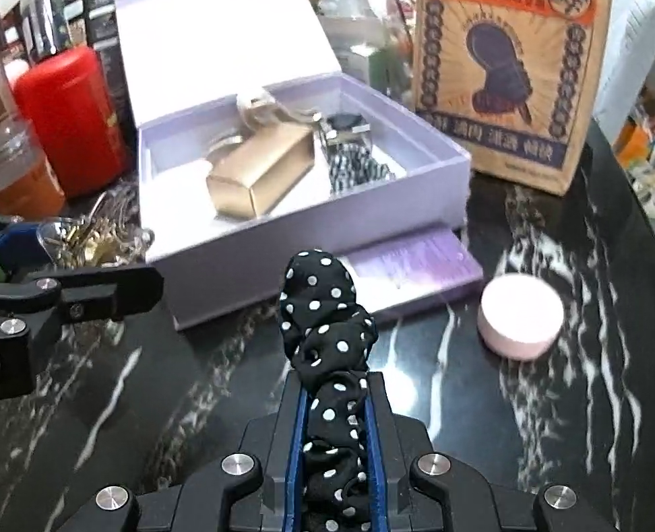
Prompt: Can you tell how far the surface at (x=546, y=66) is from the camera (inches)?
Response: approximately 10.3 in

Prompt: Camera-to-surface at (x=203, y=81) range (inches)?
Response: approximately 15.1 in

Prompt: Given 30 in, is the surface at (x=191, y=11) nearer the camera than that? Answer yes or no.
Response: yes

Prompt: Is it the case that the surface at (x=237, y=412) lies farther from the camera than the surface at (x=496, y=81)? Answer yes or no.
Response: no

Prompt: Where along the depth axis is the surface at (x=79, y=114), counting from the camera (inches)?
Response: approximately 13.5 in

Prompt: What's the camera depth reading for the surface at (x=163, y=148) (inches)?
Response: approximately 15.3 in

